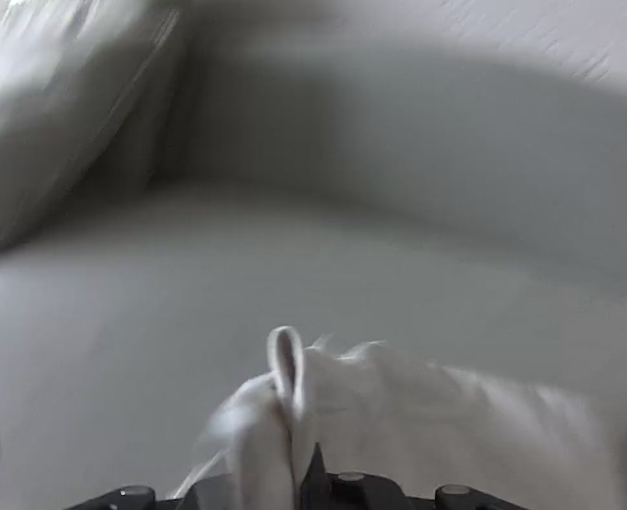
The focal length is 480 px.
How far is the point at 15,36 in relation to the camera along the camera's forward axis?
0.745 meters

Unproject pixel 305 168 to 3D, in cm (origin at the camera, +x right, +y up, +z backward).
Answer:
(-1.1, 12.1, -66.9)

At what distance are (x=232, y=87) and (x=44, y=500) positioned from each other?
66.9 cm

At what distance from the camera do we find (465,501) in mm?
79

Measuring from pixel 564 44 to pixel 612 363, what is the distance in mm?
489

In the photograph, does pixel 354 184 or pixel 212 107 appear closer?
pixel 354 184

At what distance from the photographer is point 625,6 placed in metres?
0.519

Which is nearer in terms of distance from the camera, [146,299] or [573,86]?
[146,299]

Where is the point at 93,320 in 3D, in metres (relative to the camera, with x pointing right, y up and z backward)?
(-0.174, -0.047, -0.352)

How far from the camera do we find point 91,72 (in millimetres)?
602

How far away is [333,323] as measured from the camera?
0.374m

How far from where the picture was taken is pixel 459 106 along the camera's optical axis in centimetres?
57.9

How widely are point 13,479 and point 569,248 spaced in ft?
1.875

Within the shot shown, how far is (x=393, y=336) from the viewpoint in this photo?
362 mm

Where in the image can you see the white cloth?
(451, 431)

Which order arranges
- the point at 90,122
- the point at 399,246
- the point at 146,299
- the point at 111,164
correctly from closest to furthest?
1. the point at 146,299
2. the point at 399,246
3. the point at 90,122
4. the point at 111,164

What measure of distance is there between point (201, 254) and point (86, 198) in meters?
0.306

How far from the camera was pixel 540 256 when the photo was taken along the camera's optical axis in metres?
0.520
